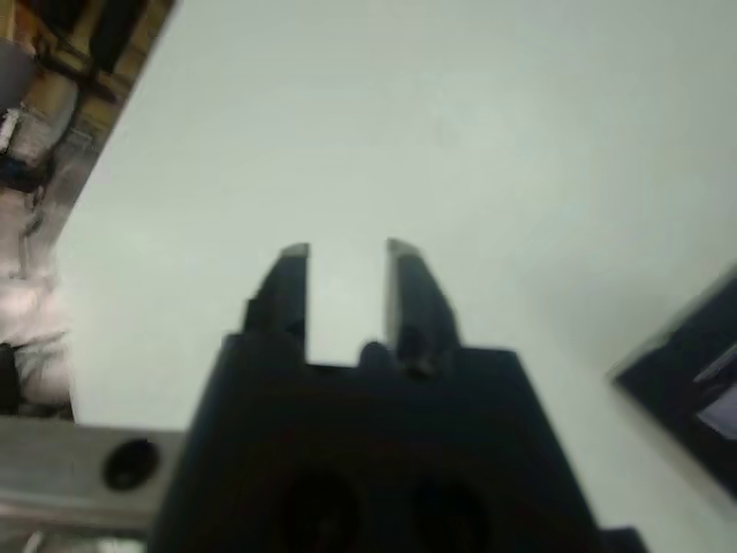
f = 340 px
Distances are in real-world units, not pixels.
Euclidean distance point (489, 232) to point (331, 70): 18.4cm
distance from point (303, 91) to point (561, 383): 27.4cm
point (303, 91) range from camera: 28.2cm
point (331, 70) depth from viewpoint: 26.6cm
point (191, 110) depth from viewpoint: 38.6cm
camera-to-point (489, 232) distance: 18.1cm
